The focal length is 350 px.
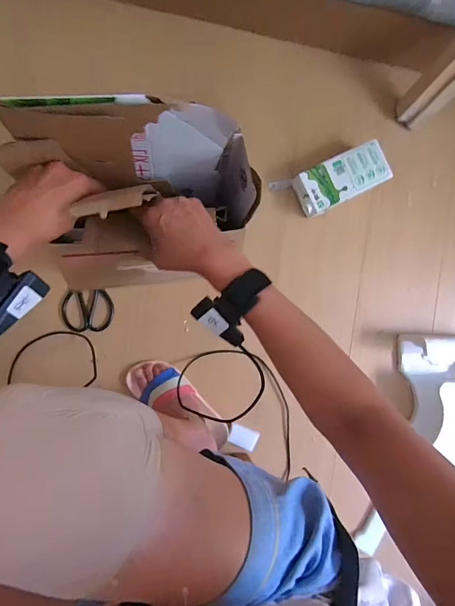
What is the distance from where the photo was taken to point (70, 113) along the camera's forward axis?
33.5cm

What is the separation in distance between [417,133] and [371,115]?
0.11m

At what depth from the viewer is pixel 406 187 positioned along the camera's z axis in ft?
2.77

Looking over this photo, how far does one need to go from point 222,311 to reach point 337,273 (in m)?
0.48

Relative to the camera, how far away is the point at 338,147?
2.817ft

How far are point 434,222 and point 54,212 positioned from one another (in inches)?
32.43

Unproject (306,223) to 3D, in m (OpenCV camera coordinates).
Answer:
(0.180, -0.181, 0.802)

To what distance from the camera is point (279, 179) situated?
833 mm

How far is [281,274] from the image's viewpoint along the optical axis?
0.79m

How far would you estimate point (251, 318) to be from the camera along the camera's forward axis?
0.39 m

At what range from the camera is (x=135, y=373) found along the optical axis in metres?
0.72

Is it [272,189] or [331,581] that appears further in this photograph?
[272,189]

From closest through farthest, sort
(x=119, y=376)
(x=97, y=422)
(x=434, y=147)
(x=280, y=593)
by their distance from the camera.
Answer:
(x=97, y=422), (x=280, y=593), (x=119, y=376), (x=434, y=147)

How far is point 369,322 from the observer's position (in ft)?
2.70

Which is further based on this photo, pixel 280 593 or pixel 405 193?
pixel 405 193

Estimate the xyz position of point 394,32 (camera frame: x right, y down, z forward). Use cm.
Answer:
(34.8, -56.4, 73.7)

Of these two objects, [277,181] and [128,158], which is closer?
[128,158]

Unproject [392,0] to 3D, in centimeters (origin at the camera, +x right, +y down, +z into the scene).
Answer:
(32.4, -59.4, 69.7)

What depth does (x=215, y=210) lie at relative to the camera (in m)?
0.49

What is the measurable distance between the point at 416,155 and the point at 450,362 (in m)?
0.49

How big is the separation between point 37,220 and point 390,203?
2.526 feet

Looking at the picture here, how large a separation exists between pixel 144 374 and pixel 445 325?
70.5 cm

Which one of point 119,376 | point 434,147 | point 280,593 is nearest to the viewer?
point 280,593
